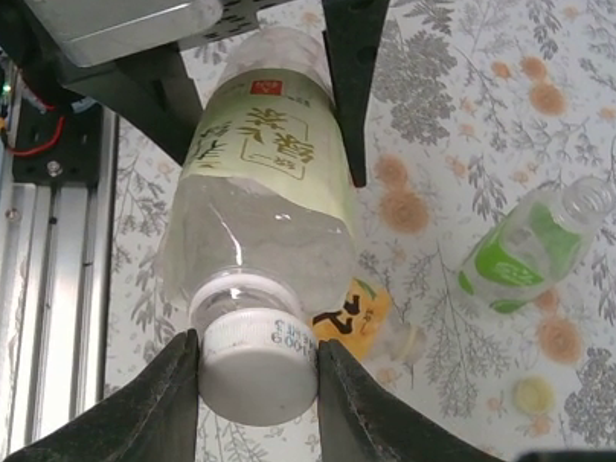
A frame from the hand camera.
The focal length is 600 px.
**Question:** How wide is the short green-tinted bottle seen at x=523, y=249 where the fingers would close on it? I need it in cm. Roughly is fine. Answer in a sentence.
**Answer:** To fit around the short green-tinted bottle seen at x=523, y=249, the fingers should spread 6 centimetres.

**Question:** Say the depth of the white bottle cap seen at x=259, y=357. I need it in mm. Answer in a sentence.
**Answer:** The distance from the camera to the white bottle cap seen at x=259, y=357 is 137 millimetres.

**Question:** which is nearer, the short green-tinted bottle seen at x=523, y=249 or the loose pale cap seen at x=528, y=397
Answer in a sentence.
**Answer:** From the camera's viewpoint, the closer of the short green-tinted bottle seen at x=523, y=249 and the loose pale cap seen at x=528, y=397 is the short green-tinted bottle.

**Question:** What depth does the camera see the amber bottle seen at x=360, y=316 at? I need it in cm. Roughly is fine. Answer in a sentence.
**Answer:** The amber bottle seen at x=360, y=316 has a depth from the camera of 43 centimetres.

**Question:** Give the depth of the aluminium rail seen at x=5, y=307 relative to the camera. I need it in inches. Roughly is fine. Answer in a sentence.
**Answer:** From the lens, the aluminium rail seen at x=5, y=307 is about 18 inches away.

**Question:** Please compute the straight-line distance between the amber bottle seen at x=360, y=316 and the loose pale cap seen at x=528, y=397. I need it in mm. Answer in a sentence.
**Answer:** Taking depth into account, the amber bottle seen at x=360, y=316 and the loose pale cap seen at x=528, y=397 are 173 millimetres apart.

